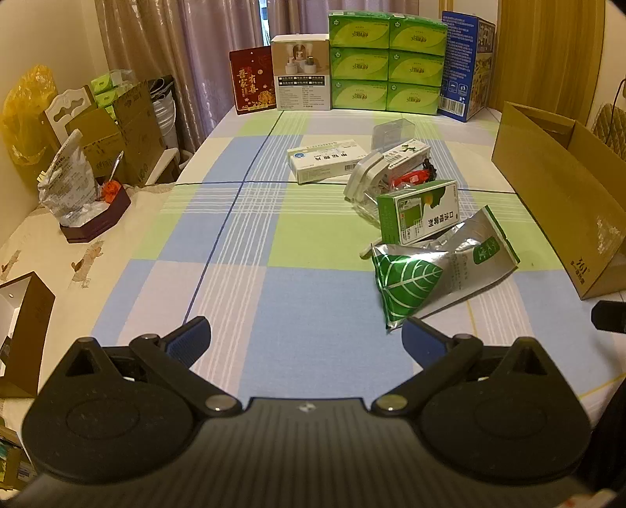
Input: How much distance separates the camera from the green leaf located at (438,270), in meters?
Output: 0.257 meters
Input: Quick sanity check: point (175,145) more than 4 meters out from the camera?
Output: no
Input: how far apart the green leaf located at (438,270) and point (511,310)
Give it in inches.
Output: 4.5 inches
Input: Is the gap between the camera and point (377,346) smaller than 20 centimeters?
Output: no
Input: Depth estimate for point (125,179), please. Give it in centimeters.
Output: 101.9 centimeters
